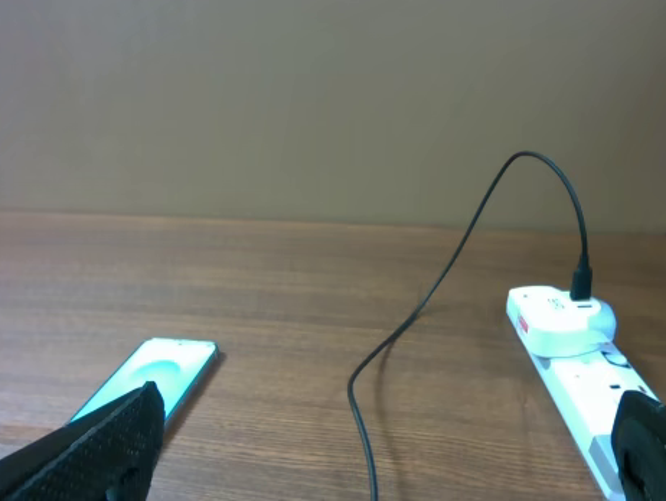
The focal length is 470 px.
From the wrist camera view, how far is the phone from the fingertips?
A: 5.0 inches
B: 13.1 inches
C: 8.1 inches
D: 3.1 inches
Answer: B: 13.1 inches
